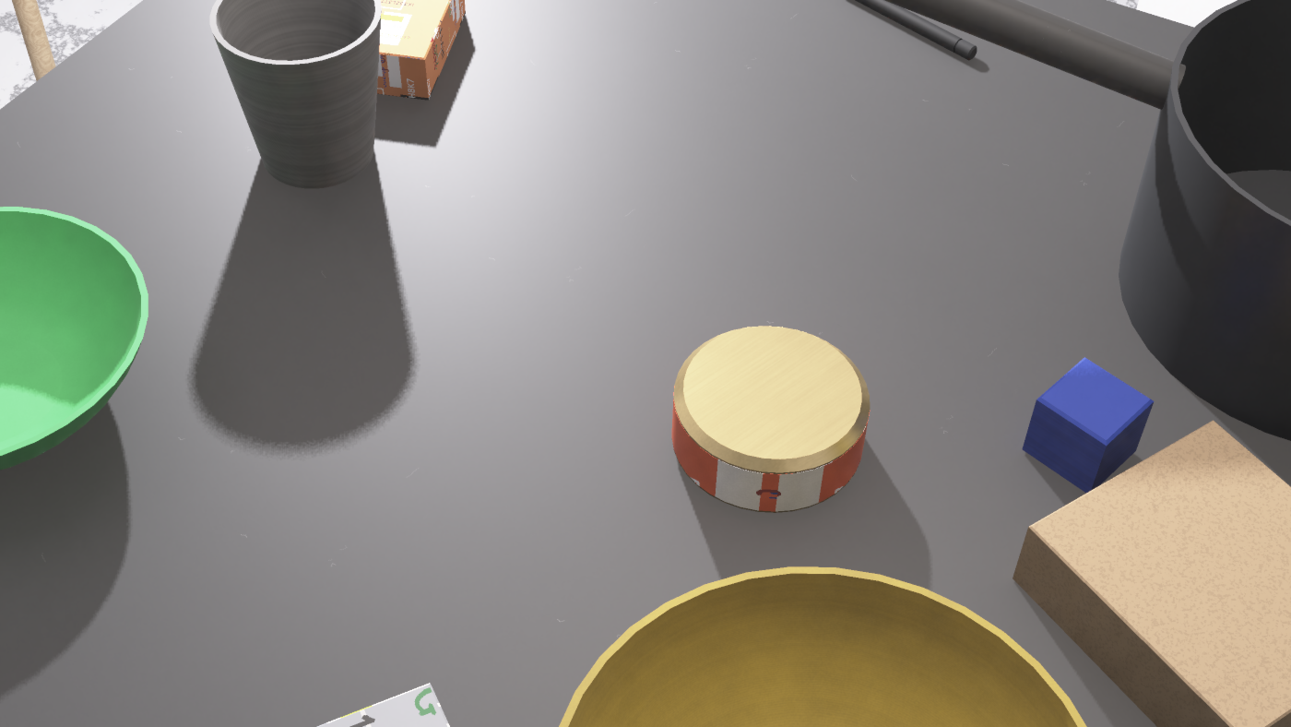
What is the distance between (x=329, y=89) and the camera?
804mm

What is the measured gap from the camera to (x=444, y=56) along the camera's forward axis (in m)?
0.928

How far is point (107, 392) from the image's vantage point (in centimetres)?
70.3

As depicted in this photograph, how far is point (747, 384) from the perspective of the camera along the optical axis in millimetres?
724

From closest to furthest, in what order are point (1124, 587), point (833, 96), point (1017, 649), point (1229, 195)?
point (1017, 649), point (1124, 587), point (1229, 195), point (833, 96)

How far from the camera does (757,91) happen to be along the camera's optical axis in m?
0.919

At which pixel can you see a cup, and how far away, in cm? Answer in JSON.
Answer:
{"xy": [306, 98], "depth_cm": 80.4}

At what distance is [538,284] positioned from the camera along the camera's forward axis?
0.813 metres

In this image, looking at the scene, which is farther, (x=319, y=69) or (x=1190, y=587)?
(x=319, y=69)

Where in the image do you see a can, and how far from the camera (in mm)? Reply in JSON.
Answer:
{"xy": [769, 419], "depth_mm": 711}

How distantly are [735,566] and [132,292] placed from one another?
29.7 centimetres

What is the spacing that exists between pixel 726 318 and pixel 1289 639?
0.292 meters

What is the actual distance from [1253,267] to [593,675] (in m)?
0.336

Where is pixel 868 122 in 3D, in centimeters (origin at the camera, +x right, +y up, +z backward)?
(12.0, 13.0, -90.3)

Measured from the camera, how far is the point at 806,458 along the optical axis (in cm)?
69.8

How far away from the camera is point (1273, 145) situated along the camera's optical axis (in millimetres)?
865

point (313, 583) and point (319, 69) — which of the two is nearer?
point (313, 583)

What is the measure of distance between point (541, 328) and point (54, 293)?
22.7cm

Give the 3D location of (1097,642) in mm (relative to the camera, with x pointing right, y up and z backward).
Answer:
(179, -111, -664)
